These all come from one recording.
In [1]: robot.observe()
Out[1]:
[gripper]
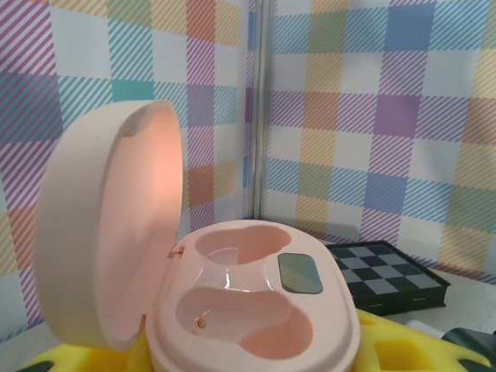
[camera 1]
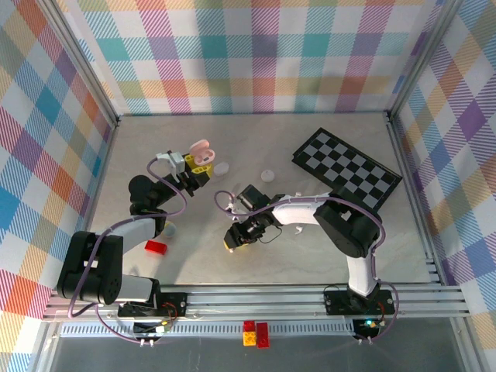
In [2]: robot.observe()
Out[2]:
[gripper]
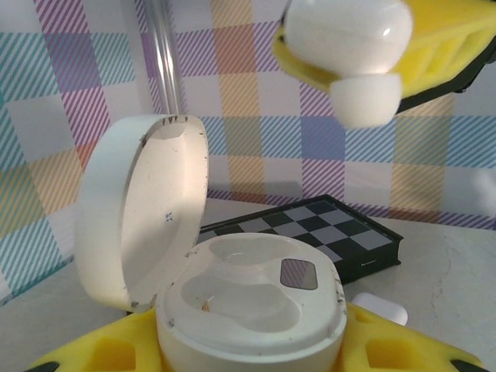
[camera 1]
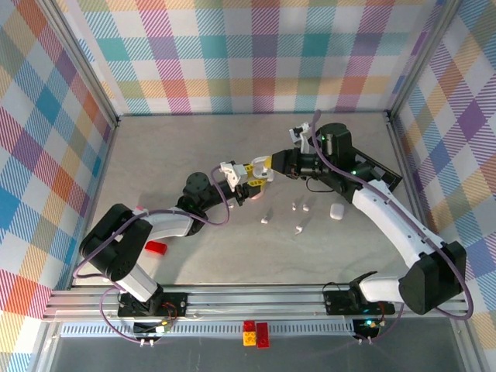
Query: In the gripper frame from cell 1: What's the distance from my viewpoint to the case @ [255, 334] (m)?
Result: 0.063 m.
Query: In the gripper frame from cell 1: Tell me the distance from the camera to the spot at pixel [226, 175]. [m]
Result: 0.866 m.
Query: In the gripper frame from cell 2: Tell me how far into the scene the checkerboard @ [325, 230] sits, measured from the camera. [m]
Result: 0.493 m.
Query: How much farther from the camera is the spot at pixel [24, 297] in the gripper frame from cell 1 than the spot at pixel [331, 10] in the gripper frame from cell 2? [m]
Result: 0.431 m.
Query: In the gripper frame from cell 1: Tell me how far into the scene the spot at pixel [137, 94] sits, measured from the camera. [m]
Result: 0.601 m.
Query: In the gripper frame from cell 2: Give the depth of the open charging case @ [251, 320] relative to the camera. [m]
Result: 0.061 m.
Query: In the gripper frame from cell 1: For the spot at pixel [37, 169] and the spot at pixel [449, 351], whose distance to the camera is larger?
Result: The spot at pixel [37, 169].
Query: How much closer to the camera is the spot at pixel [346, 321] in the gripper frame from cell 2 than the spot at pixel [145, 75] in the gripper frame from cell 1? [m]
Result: 0.537 m.
